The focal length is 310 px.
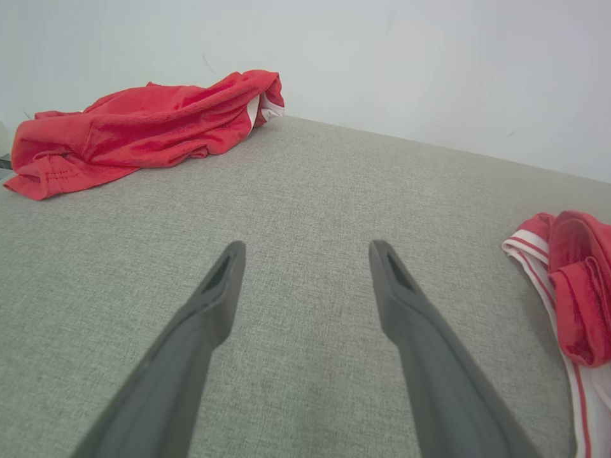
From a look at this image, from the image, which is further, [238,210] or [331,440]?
[238,210]

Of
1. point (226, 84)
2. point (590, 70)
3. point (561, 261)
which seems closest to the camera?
point (561, 261)

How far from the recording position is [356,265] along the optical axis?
0.689 ft

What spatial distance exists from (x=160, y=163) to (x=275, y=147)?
118mm

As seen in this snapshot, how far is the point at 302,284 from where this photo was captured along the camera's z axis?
7.66 inches

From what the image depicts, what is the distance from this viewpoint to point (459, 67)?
51.3 cm

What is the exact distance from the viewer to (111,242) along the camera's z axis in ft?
0.68

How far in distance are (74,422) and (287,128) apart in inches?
13.61

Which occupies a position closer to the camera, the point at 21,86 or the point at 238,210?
the point at 238,210

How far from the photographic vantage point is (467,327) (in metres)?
0.18

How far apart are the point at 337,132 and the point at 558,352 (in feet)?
1.03

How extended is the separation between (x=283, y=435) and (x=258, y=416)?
1.5 centimetres

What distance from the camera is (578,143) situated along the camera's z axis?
0.55 metres

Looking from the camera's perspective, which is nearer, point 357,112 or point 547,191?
point 547,191

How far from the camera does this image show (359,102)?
1.861 ft

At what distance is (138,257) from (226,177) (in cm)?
10.7

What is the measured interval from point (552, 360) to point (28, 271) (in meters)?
0.32

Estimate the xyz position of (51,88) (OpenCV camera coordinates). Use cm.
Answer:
(-53.8, -29.9, 63.6)

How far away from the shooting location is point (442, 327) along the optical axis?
7.1 centimetres

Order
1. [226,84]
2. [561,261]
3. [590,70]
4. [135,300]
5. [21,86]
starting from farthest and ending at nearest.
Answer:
[21,86], [590,70], [226,84], [561,261], [135,300]

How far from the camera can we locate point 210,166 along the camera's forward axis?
28.6 centimetres

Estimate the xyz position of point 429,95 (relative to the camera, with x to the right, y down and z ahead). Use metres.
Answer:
(0.218, -0.234, 0.544)

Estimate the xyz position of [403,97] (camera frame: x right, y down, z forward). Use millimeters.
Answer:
(173, -235, 552)
